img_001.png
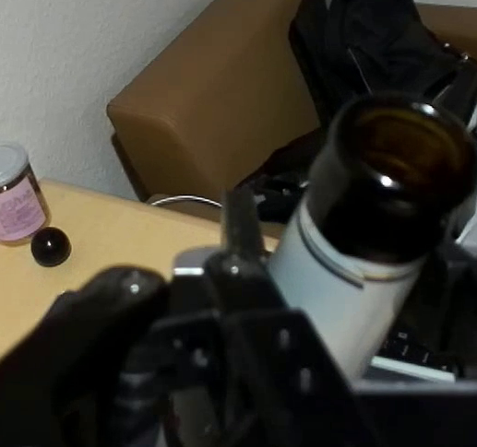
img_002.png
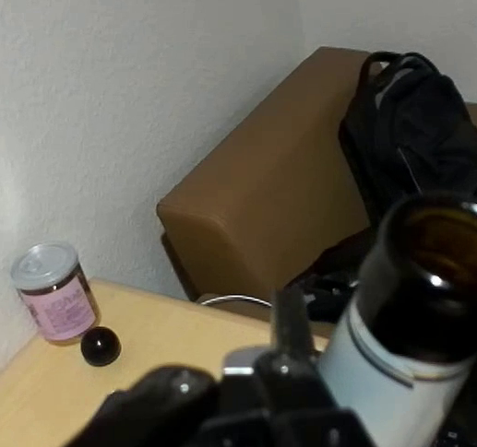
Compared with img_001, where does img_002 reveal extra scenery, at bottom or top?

top

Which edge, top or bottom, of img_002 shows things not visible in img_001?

top

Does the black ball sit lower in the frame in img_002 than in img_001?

yes

